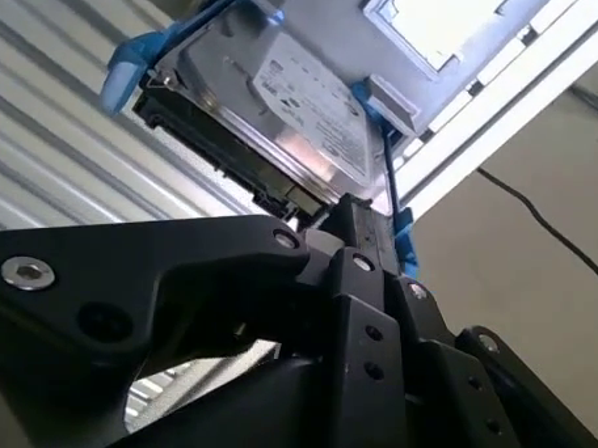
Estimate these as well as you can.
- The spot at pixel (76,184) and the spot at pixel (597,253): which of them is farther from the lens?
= spot at pixel (597,253)
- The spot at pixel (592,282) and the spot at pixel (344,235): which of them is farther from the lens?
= spot at pixel (592,282)
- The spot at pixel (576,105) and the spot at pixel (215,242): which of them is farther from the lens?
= spot at pixel (576,105)
